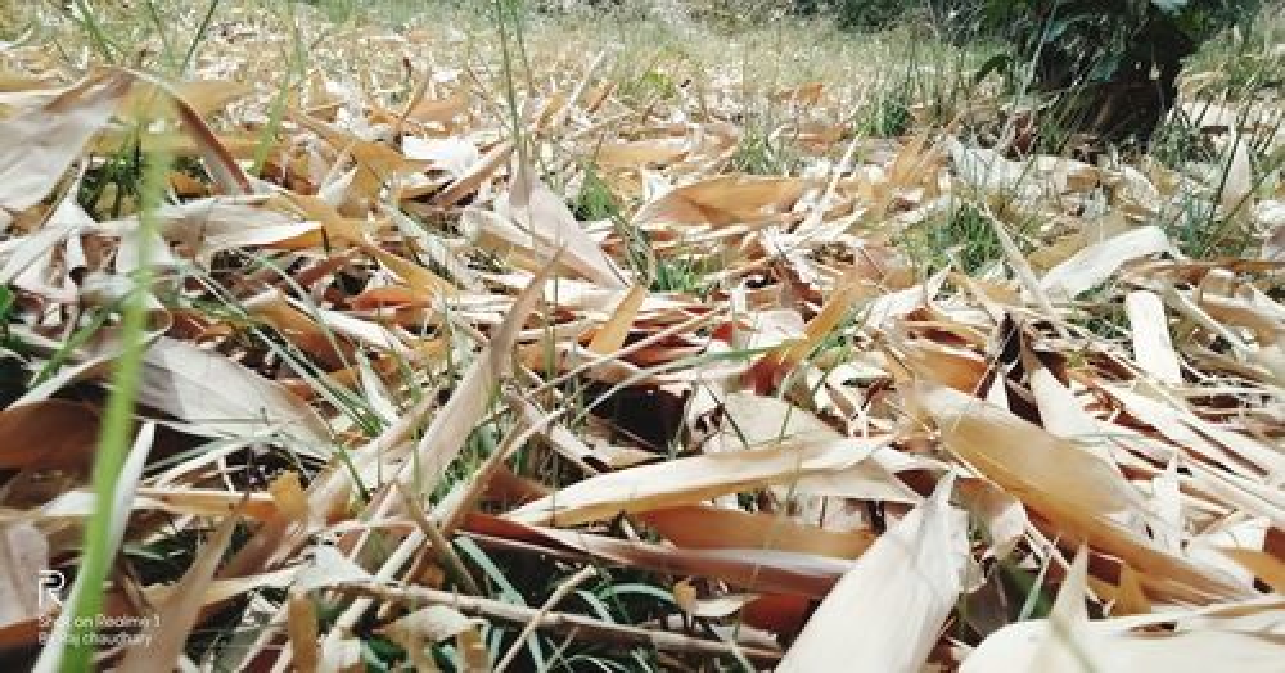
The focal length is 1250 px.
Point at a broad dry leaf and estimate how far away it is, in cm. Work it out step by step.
Pixel: (692, 481)
Edge pixels: (510, 515), (887, 440)
Apparent size = sqrt((887 - 510)^2 + (515 - 440)^2) = 384 px
Real size: about 15.0 cm
Depth = focal length * real size / apparent size = 1250 * 15.0 / 384 = 48.8 cm
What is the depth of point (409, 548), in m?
0.451
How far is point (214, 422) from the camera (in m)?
0.521
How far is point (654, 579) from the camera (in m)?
0.477
